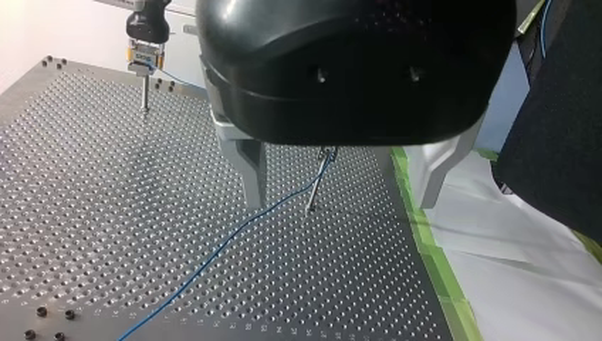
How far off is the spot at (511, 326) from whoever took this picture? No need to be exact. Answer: Seen from the camera, the spot at (511, 326) lies at a depth of 67cm.
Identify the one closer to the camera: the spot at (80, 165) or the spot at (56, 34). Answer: From the camera's viewpoint, the closer of the spot at (80, 165) and the spot at (56, 34) is the spot at (80, 165).
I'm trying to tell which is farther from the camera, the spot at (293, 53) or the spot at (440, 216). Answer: Depth comparison of the spot at (293, 53) and the spot at (440, 216): the farther is the spot at (440, 216).
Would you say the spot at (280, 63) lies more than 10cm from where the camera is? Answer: no
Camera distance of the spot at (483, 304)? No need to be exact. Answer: Relative to the camera, the spot at (483, 304) sits at a depth of 69cm.
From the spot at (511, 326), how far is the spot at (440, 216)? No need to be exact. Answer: The vector from the spot at (511, 326) to the spot at (440, 216) has a length of 26cm.
